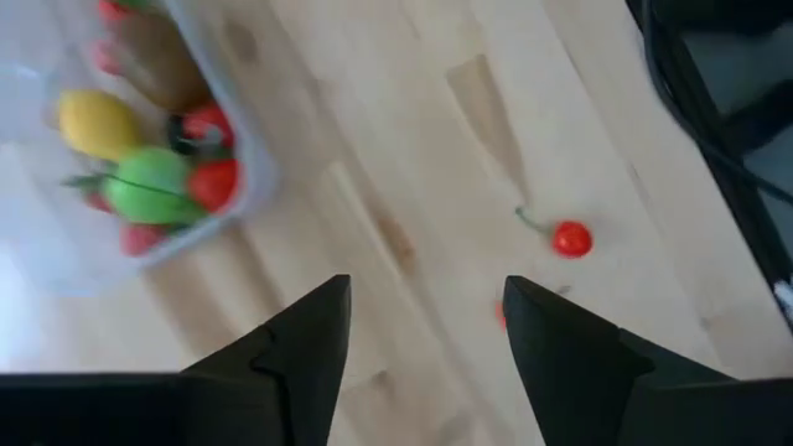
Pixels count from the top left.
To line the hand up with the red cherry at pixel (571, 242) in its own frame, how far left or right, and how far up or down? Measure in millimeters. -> Right by 105 millimetres; down by 46 millimetres.
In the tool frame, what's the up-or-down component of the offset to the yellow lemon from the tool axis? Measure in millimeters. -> Up by 28 millimetres.
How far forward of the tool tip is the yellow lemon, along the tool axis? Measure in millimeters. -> 164 millimetres.
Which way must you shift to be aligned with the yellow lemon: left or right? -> Left.
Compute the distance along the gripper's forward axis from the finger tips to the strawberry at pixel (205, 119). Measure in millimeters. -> 164 millimetres.
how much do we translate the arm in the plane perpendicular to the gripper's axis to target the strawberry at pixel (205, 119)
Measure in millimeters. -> Left by 134 millimetres; up by 33 millimetres.
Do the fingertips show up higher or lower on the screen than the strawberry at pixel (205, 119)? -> Lower.
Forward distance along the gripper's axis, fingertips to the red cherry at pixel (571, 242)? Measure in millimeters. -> 154 millimetres.
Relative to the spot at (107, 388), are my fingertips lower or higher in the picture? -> Higher.
